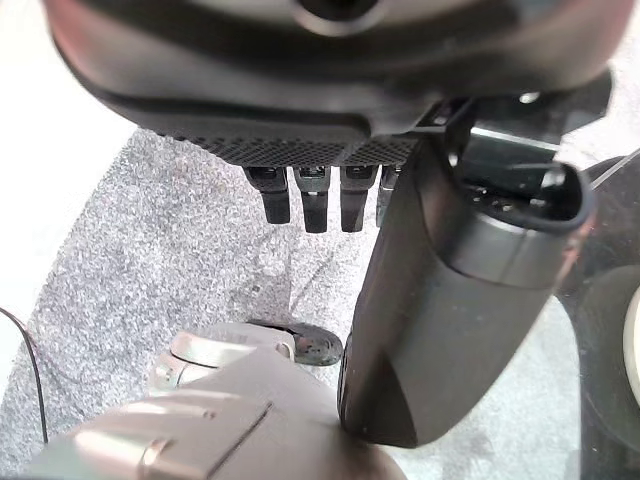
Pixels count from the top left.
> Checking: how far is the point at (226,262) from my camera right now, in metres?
About 0.533 metres.
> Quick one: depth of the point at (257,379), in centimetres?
About 18.2 centimetres.
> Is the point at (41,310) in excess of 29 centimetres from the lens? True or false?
True.
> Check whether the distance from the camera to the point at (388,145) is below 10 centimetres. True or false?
True.
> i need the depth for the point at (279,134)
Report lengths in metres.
About 0.062 metres.
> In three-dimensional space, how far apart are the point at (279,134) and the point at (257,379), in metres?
About 0.160 metres.
